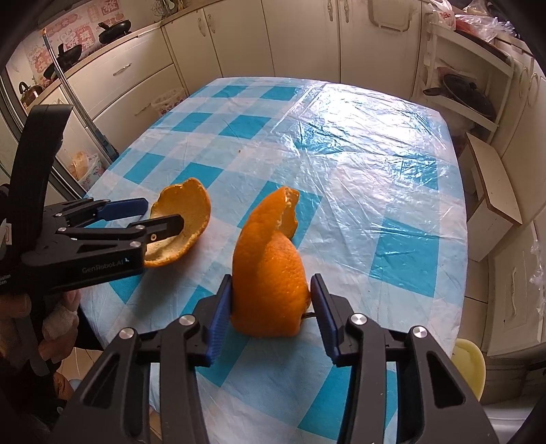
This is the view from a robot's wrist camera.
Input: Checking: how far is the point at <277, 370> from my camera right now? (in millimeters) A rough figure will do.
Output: Its depth is about 110 mm.
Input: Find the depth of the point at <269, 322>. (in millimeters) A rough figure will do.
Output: Around 106 mm.
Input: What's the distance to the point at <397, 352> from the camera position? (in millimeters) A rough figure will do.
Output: Looks like 62 mm.
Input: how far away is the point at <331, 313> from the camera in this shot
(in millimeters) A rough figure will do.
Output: Around 82 mm.
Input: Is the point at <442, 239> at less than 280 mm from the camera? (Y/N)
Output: Y
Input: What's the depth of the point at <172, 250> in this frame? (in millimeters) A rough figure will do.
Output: That's 150 mm.
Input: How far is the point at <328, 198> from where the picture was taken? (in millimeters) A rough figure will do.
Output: 177 mm or so.
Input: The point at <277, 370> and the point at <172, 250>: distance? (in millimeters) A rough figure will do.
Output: My estimate is 115 mm.
